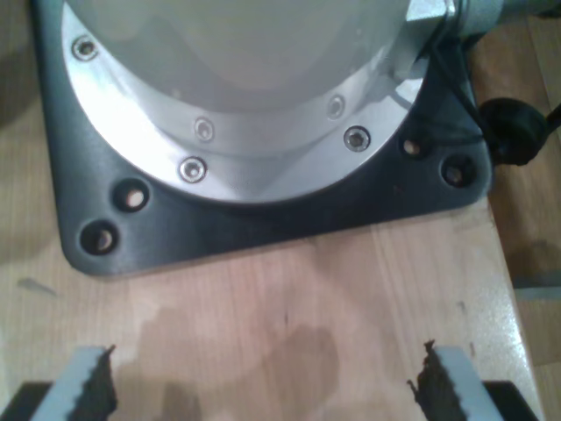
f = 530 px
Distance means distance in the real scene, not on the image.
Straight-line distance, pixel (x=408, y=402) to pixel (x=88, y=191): 12.7 centimetres.
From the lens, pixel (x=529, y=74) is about 100.5 centimetres away.
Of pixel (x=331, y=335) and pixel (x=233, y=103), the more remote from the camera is pixel (x=331, y=335).
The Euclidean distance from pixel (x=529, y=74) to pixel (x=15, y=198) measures 102.2 centimetres.
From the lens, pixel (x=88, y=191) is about 17.9 centimetres away.
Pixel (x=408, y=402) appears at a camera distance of 17.8 centimetres.
